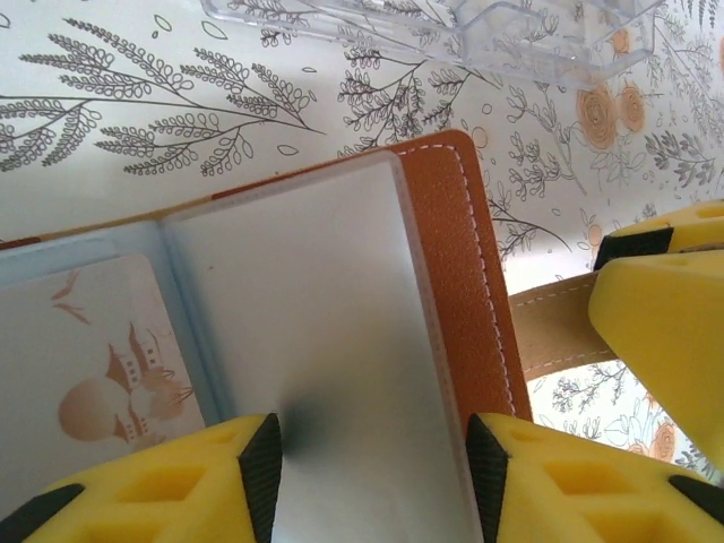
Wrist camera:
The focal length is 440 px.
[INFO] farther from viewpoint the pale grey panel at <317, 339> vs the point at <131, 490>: the pale grey panel at <317, 339>
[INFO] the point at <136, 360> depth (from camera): 9.4 cm
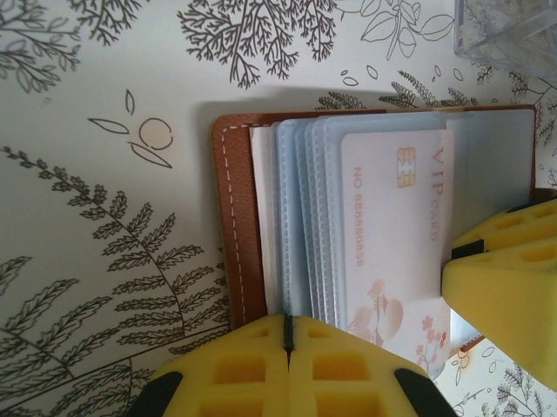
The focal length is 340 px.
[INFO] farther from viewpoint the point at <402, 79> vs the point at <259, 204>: the point at <402, 79>
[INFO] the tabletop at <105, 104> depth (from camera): 7.2 cm
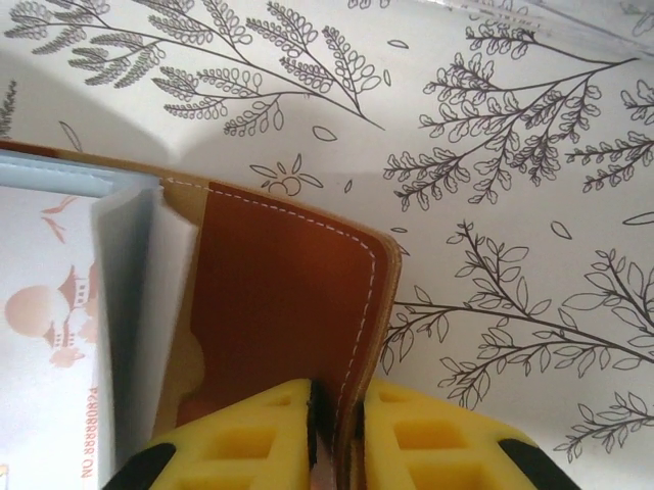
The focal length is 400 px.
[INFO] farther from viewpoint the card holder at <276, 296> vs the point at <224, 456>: the card holder at <276, 296>
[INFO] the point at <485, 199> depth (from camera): 9.5 cm
